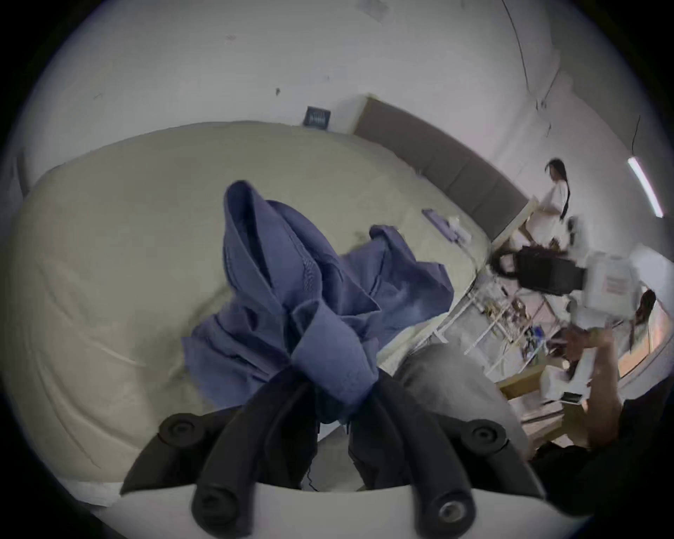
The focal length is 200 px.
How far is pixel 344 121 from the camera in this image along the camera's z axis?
115.0 centimetres

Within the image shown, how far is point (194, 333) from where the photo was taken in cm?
18.4

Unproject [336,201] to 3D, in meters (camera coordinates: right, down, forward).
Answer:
(-0.002, -0.171, 0.480)

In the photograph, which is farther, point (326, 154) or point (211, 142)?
point (326, 154)

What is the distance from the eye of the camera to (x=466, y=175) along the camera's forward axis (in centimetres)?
72.9

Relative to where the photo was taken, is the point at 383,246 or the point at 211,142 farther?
the point at 211,142

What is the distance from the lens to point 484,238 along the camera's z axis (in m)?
0.723

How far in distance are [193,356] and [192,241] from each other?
0.605ft

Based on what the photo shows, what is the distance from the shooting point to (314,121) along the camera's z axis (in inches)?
40.88

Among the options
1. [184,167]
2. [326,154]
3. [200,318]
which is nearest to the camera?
[200,318]

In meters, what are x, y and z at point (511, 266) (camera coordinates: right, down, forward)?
(0.212, -0.005, 0.183)

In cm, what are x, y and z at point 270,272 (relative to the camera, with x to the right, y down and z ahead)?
(-3.6, 0.1, 10.2)

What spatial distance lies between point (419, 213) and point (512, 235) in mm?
498

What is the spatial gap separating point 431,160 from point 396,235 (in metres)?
0.766

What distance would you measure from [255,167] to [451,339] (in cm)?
123.4

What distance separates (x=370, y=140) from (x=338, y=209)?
922 mm

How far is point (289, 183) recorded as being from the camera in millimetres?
461

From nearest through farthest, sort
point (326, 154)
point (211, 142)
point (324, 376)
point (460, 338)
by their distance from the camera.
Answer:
1. point (324, 376)
2. point (211, 142)
3. point (326, 154)
4. point (460, 338)

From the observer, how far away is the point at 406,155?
923 millimetres

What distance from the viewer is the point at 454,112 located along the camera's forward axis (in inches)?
52.77

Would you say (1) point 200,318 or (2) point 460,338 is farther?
(2) point 460,338

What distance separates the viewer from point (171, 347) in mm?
166

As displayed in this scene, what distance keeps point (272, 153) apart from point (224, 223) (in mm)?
380
